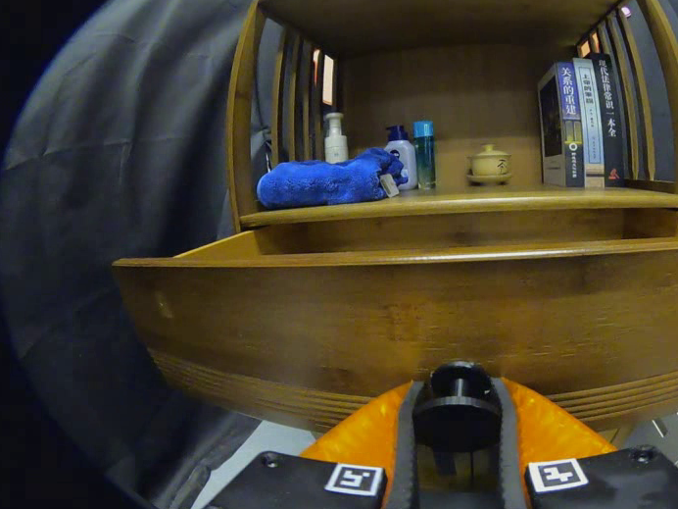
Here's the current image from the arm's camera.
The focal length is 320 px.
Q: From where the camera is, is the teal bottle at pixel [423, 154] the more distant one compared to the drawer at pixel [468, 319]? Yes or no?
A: Yes.
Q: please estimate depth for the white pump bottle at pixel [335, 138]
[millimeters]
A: Approximately 592 mm.
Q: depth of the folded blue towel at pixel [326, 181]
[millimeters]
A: Approximately 379 mm.
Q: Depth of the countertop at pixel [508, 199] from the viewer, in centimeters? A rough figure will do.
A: Approximately 28 cm.
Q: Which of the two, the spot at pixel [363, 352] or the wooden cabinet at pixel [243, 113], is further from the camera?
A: The wooden cabinet at pixel [243, 113].
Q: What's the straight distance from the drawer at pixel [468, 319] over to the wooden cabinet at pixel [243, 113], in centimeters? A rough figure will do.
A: Approximately 41 cm.
